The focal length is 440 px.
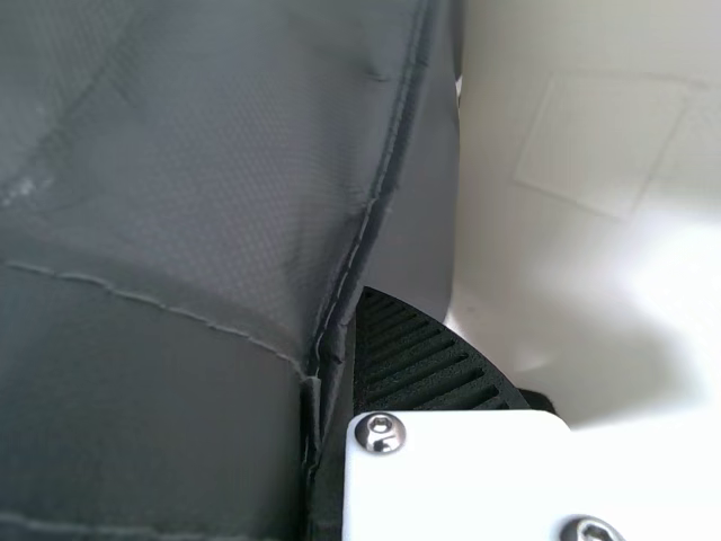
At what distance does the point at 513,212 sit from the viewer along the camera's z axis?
0.219 m

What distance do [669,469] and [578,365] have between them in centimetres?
4.6

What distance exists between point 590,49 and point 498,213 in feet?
0.269

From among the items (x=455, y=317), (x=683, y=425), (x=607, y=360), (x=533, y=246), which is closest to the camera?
(x=683, y=425)

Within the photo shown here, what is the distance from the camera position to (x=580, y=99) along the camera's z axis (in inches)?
7.62

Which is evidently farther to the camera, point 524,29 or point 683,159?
point 524,29

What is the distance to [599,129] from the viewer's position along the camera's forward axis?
0.606 ft

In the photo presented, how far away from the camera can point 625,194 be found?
0.569 feet

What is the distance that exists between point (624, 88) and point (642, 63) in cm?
1.0

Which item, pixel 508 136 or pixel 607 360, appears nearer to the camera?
pixel 607 360

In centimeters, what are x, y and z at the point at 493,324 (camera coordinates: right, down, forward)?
(6.7, 2.7, 22.2)

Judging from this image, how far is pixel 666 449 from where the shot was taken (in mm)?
154

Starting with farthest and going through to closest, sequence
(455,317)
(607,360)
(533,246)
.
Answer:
1. (455,317)
2. (533,246)
3. (607,360)

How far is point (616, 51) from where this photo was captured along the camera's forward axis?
0.182 m

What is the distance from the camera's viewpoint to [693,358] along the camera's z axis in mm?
149

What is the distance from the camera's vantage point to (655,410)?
0.518ft

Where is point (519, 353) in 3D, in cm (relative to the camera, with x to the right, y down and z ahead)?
(7.5, 3.9, 20.8)

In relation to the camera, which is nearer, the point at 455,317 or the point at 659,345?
the point at 659,345

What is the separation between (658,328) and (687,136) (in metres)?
0.070

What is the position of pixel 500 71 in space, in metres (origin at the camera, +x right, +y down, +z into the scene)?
(0.074, -0.105, 0.234)

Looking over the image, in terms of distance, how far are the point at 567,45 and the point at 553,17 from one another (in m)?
0.019

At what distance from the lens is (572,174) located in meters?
0.193

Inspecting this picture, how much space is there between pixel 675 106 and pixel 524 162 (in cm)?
6.6
